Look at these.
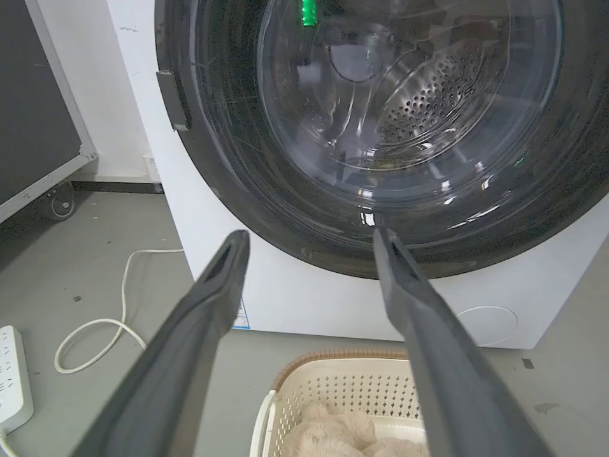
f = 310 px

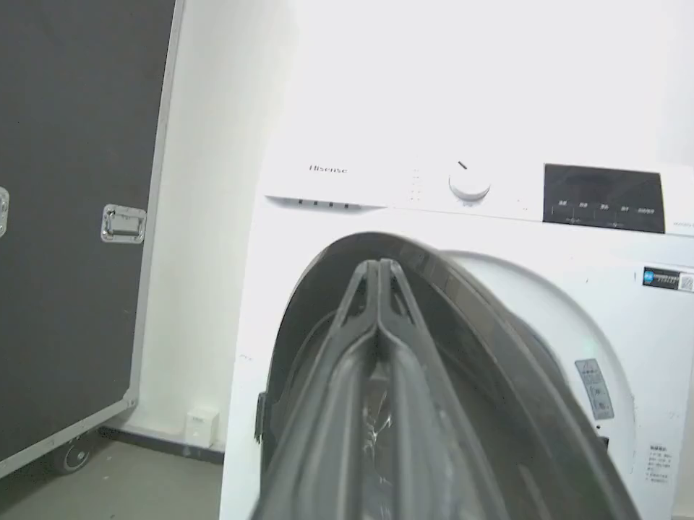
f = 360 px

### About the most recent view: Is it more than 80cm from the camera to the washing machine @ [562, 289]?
nope

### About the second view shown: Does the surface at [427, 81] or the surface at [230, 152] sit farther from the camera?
the surface at [230, 152]

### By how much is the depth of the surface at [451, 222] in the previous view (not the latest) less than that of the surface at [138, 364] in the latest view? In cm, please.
84.3cm

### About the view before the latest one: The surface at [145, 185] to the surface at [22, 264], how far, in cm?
42.5cm

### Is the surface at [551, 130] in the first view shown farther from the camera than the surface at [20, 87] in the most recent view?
nope

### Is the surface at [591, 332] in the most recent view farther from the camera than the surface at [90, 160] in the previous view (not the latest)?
nope

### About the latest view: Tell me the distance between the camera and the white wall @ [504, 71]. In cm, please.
93.5cm

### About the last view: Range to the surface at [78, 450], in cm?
108.5cm

